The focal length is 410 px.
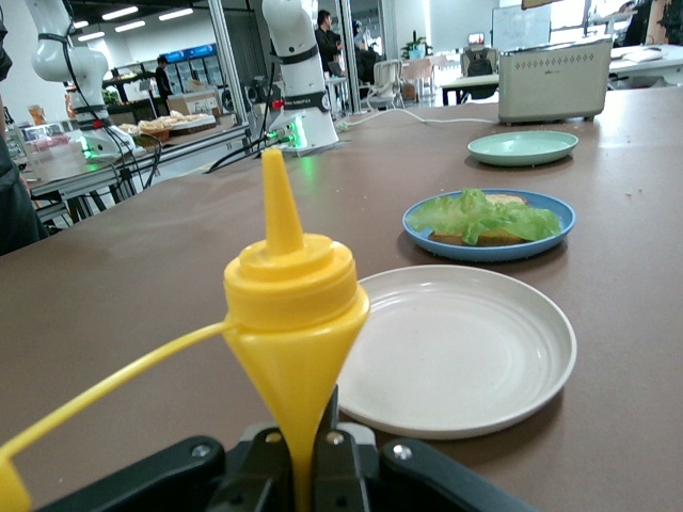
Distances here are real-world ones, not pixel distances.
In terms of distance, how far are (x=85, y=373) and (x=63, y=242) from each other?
0.45m

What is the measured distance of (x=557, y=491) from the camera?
0.703ft

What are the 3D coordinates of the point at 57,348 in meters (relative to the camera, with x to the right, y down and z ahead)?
(-0.285, 0.090, 0.406)

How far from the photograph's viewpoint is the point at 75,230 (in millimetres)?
757

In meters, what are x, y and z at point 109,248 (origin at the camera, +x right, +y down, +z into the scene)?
(-0.373, -0.016, 0.652)

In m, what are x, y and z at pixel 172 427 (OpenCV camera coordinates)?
(-0.122, 0.120, 0.291)

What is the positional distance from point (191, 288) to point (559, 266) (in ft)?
1.33

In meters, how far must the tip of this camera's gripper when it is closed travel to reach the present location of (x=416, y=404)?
0.13

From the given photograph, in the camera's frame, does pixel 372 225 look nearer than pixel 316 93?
Yes

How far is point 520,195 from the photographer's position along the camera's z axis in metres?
0.55

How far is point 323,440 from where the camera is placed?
4.59 inches

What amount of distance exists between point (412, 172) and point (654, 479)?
0.66 metres

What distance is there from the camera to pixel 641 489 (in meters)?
0.21

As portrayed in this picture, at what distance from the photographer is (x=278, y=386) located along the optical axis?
0.375ft

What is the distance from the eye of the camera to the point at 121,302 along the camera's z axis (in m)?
0.47

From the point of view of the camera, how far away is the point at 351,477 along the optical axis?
9.6cm

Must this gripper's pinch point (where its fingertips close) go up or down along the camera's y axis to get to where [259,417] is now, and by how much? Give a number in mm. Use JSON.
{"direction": "down", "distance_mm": 52}

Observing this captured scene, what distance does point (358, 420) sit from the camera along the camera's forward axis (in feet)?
0.83

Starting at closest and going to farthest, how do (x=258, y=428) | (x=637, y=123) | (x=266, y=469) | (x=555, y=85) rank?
(x=266, y=469) → (x=258, y=428) → (x=637, y=123) → (x=555, y=85)

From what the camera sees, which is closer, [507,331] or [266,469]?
[266,469]

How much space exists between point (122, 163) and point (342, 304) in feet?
5.48

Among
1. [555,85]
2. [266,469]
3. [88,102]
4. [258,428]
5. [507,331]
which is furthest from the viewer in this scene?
[88,102]

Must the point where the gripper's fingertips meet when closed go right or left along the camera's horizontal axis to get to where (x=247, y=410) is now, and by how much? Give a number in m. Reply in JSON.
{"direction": "left", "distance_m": 0.059}

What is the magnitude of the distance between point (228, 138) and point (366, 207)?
151.9cm

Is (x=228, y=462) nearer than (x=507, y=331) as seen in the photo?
Yes

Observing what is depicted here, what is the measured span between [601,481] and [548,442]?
1.22 inches

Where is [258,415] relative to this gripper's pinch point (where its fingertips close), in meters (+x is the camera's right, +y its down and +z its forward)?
(-0.050, 0.052, 0.127)
